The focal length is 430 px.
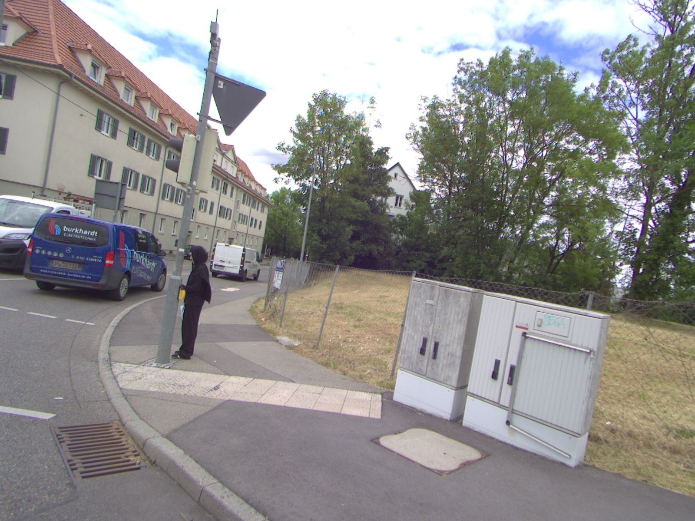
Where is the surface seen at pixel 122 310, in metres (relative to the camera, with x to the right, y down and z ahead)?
(-5.00, 1.08, 9.67)

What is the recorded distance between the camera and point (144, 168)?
3495 centimetres

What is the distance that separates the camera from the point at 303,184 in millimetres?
28647

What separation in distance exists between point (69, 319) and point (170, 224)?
3585cm

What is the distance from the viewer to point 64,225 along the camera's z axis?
947cm

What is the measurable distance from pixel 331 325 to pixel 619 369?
5730mm

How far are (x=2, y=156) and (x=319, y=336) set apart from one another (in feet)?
82.4

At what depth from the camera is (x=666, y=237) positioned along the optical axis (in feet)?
54.1

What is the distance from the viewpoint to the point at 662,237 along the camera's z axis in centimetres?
1675

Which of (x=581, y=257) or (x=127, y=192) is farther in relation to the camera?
(x=127, y=192)

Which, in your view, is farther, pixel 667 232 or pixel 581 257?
pixel 581 257

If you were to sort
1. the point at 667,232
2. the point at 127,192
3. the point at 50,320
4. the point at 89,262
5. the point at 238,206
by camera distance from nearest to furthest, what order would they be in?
the point at 50,320 → the point at 89,262 → the point at 667,232 → the point at 127,192 → the point at 238,206

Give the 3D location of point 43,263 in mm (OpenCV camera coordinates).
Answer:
(-6641, 61, 9581)

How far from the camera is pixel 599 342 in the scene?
3.66 m

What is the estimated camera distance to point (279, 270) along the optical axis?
10744 mm

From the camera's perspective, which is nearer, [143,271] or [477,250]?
[143,271]

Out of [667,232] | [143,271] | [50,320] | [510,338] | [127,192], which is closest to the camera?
[510,338]

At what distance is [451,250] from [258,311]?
2001 cm

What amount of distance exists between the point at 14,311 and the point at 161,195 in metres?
33.1

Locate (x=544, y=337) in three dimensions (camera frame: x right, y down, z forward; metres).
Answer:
(1.85, 0.70, 3.94)

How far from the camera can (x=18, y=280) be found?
1143 centimetres

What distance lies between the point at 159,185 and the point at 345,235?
2003 centimetres

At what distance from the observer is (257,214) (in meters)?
75.3
